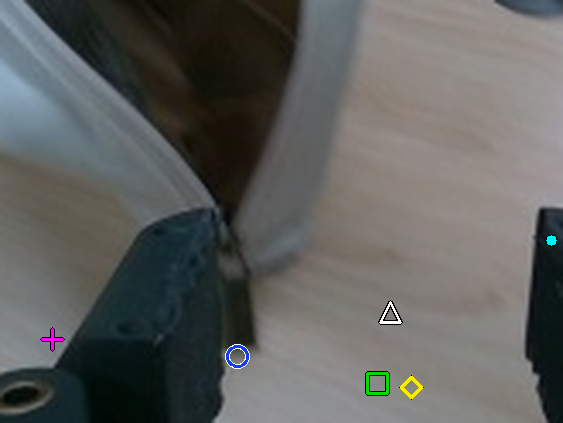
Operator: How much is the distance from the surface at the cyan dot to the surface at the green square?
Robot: 12 cm
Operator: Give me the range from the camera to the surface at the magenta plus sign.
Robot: 22 cm
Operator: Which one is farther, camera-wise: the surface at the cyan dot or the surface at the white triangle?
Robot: The surface at the white triangle
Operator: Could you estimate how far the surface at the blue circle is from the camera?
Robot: 21 cm
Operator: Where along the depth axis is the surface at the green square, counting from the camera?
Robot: 20 cm
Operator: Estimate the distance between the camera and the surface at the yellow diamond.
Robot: 20 cm
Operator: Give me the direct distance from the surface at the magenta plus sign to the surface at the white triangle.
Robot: 10 cm
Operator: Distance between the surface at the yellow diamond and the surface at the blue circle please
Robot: 5 cm
